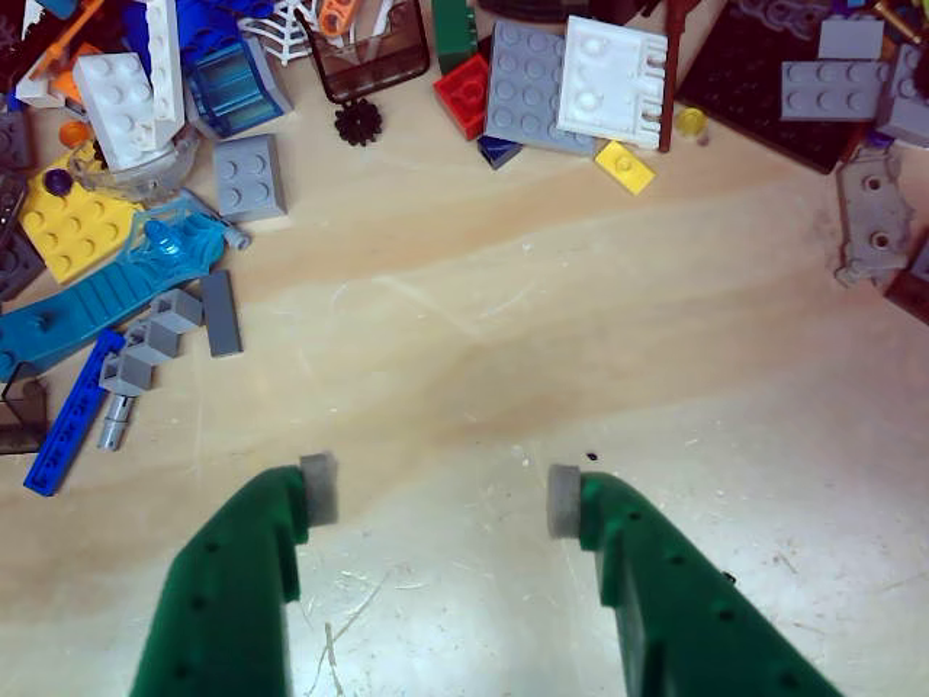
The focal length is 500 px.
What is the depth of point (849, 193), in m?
0.143
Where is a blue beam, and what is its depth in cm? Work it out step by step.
Position in the image: (73, 413)
Edges: (38, 492), (118, 331)
Span in pixels = sqrt((118 - 38)^2 + (492 - 331)^2) = 180 px
Real span ≈ 5.1 cm
Distance = focal length * real span / span in pixels = 500 * 5.1 / 180 = 14.2 cm
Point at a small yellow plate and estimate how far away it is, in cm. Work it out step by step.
Position in the image: (626, 166)
Edges: (602, 148), (647, 185)
Span in pixels = sqrt((647 - 602)^2 + (185 - 148)^2) = 58 px
Real span ≈ 1.7 cm
Distance = focal length * real span / span in pixels = 500 * 1.7 / 58 = 14.7 cm
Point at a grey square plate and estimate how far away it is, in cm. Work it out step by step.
Position in the image: (250, 177)
Edges: (241, 138), (253, 219)
Span in pixels = sqrt((253 - 241)^2 + (219 - 138)^2) = 82 px
Real span ≈ 2.3 cm
Distance = focal length * real span / span in pixels = 500 * 2.3 / 82 = 14.0 cm
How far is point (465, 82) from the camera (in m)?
0.147
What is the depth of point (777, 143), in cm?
14.5
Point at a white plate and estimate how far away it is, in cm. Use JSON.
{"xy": [611, 80], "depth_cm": 14.3}
